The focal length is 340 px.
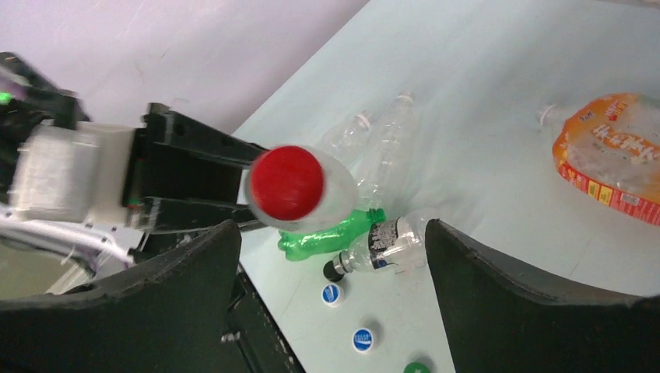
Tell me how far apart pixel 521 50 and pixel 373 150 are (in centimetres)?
28.9

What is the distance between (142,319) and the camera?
0.249ft

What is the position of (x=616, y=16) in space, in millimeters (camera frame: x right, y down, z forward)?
(425, -255, 497)

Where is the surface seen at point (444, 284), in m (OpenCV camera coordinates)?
(0.041, 0.036, 0.123)

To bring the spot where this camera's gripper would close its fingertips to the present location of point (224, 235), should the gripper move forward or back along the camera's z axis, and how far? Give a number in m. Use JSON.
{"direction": "back", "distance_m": 0.020}

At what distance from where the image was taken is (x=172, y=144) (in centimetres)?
20.0

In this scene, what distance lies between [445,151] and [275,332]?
0.369 metres

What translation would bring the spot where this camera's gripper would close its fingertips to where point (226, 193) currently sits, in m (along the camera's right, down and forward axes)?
(-0.084, -0.013, 0.116)

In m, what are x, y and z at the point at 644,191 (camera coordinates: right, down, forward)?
(0.302, 0.005, 0.321)

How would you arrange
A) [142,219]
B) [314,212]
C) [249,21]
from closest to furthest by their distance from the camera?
[314,212], [142,219], [249,21]

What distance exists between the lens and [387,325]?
423mm

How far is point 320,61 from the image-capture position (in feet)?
2.519

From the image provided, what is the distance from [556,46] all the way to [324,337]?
22.02 inches

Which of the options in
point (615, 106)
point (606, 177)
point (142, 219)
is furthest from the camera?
point (615, 106)

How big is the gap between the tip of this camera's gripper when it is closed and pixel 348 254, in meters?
0.310

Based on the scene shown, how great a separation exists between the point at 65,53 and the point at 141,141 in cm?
53.9

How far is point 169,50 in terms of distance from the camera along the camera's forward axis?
2.152ft

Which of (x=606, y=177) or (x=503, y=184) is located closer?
(x=606, y=177)

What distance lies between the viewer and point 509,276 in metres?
0.083

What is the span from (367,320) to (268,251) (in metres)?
0.211

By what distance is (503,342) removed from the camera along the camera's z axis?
79mm

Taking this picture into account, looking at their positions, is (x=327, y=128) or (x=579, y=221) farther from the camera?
(x=327, y=128)

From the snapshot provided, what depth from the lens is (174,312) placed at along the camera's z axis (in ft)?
0.297

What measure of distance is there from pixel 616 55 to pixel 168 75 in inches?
30.12

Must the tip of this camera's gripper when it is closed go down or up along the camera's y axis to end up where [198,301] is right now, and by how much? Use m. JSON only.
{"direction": "down", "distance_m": 0.019}

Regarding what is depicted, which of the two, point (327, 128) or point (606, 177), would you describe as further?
point (327, 128)

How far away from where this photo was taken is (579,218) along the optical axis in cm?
38.6
